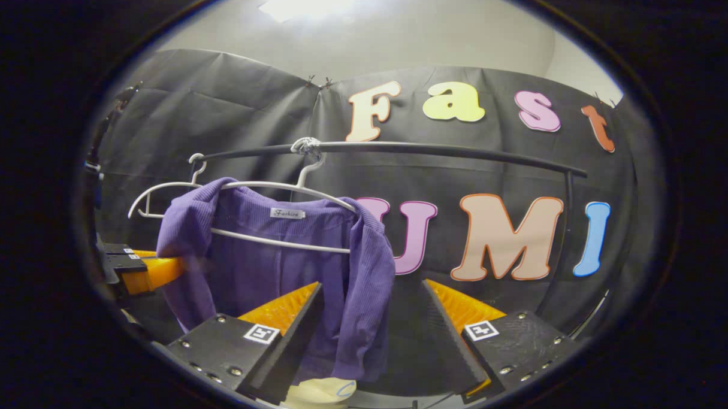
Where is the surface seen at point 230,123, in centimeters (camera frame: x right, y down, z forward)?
(-60.4, -41.2, 63.7)

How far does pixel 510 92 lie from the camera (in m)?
0.499

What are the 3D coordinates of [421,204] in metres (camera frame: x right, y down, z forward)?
(0.183, 0.000, 0.591)

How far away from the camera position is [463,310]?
0.286 ft

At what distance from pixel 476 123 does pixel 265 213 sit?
0.729 metres

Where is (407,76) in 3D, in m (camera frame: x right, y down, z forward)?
(0.218, -0.755, 0.766)

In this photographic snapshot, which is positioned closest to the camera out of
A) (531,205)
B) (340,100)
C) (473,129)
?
(531,205)

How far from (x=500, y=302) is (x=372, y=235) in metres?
0.540

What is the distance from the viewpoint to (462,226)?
51.9 centimetres

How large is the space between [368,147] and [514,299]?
26.31 inches

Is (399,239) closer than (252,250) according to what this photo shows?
No

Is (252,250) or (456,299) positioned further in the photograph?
(252,250)

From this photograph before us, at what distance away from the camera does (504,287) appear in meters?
0.431

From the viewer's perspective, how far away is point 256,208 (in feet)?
0.830

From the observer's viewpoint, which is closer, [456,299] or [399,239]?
[456,299]

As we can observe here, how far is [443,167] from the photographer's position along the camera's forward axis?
583 millimetres

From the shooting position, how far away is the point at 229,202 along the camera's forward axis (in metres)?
0.227

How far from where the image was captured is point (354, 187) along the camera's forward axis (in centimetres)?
75.9

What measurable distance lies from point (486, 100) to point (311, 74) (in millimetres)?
1151

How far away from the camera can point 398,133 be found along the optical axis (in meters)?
0.708

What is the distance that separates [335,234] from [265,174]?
1.981ft

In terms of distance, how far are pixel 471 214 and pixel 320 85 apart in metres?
1.306

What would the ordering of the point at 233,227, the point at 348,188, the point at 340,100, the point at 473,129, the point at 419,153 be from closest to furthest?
the point at 233,227
the point at 419,153
the point at 473,129
the point at 348,188
the point at 340,100
